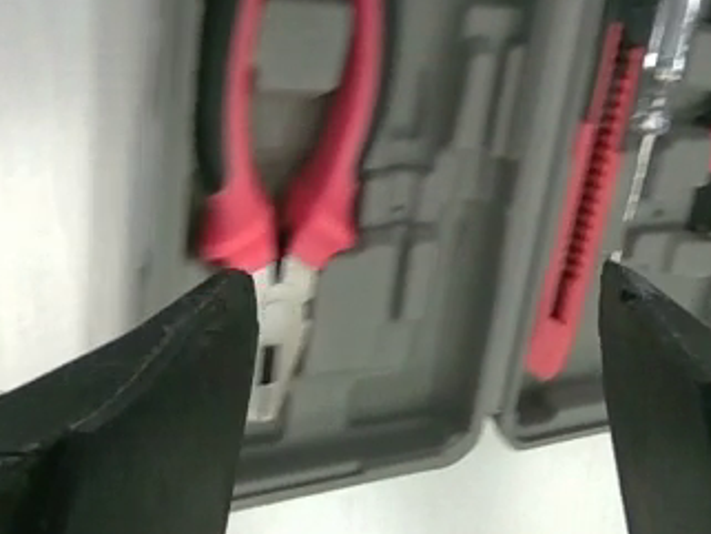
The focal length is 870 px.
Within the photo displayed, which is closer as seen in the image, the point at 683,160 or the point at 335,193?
the point at 335,193

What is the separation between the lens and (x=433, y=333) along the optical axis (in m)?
0.293

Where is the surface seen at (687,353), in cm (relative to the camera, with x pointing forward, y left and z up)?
(10.1, -3.9, -1.0)

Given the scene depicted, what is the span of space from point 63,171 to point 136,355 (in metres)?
0.146

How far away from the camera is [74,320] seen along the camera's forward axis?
25.7cm

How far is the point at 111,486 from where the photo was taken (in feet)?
0.293

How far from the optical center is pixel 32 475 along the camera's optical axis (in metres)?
0.073

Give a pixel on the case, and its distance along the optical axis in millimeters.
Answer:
(464, 120), 265 millimeters

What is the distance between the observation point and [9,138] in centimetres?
22.7

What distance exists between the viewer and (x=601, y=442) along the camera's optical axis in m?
0.384

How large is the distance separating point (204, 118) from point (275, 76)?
0.93 inches

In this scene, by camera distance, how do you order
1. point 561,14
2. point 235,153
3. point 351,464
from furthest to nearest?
point 351,464
point 561,14
point 235,153

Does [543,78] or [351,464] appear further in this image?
[351,464]

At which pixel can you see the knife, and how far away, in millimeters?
[579,202], 299 millimeters

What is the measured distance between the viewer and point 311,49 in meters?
0.232

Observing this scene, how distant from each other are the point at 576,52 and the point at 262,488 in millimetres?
171

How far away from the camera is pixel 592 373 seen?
0.348 meters

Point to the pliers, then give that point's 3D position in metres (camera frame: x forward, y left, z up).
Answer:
(337,160), at (0.245, 0.005, 0.030)

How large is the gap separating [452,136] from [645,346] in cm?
16.0

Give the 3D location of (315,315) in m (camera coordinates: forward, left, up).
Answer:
(0.269, 0.012, -0.014)
